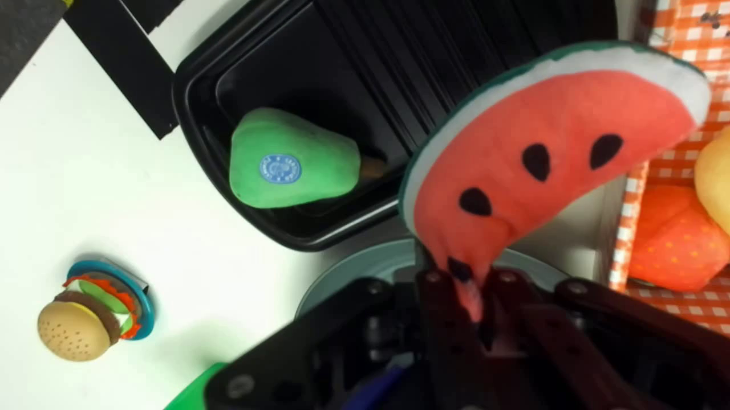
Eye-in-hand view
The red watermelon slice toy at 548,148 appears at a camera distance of 11.7 cm.
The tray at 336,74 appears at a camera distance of 26.9 cm.
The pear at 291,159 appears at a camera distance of 23.1 cm.
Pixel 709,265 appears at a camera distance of 20.7 cm.
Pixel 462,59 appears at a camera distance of 24.7 cm.
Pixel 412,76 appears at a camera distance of 25.8 cm.
